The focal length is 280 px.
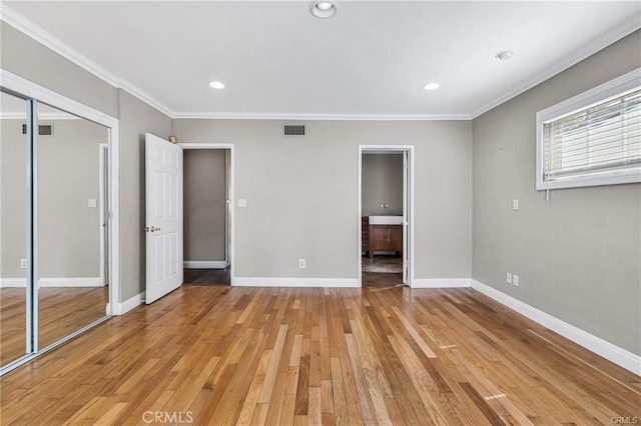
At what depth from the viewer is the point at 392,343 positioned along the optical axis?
249 cm

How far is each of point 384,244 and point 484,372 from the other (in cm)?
434

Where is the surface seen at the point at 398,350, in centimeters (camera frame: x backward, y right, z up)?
(-237, 65, -115)

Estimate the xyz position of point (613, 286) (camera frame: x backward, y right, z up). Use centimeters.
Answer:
(-224, 232, -58)

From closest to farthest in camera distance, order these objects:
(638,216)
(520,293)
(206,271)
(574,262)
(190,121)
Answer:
(638,216) → (574,262) → (520,293) → (190,121) → (206,271)

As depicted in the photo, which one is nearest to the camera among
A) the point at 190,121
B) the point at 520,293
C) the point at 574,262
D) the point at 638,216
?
the point at 638,216

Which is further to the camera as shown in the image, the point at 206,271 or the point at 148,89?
the point at 206,271

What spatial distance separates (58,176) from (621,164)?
15.4 feet

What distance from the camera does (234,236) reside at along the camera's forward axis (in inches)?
167

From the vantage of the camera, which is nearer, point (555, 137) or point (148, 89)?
point (555, 137)

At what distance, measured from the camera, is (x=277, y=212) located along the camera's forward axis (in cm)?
427

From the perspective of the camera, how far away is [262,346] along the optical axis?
2436 millimetres

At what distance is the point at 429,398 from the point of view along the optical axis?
70.1 inches

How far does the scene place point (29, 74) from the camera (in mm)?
2199

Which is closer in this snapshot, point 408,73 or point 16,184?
point 16,184

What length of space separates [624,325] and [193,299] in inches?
167

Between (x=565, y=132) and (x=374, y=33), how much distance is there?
6.82ft

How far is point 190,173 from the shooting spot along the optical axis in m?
5.56

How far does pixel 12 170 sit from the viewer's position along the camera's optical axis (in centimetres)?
221

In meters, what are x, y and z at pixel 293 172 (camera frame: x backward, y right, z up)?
(-4.26, -0.40, 0.61)

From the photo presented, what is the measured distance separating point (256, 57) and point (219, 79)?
68 centimetres

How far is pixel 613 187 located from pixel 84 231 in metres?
4.76

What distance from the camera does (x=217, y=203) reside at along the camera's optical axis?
5.57 meters
